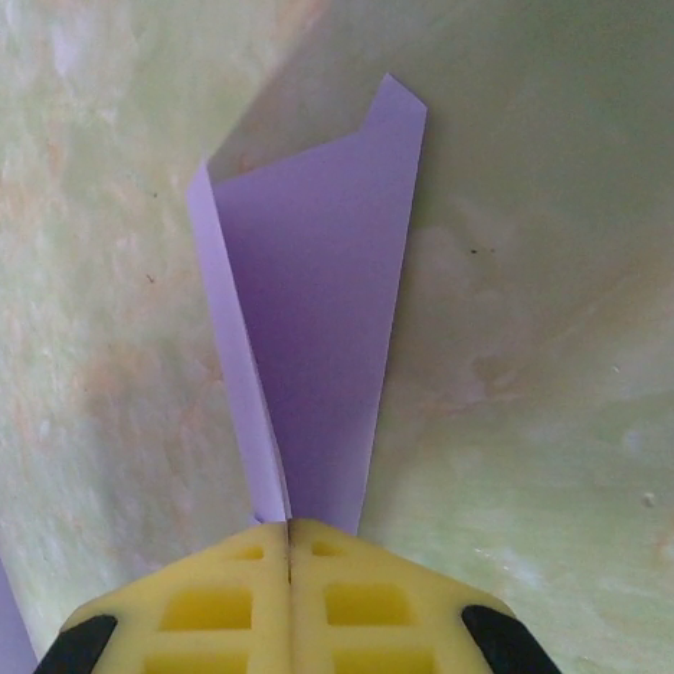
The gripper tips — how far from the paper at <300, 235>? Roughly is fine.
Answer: About 0.07m straight-line.
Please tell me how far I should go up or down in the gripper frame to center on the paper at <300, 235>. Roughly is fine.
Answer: The gripper should go 0.04m up.
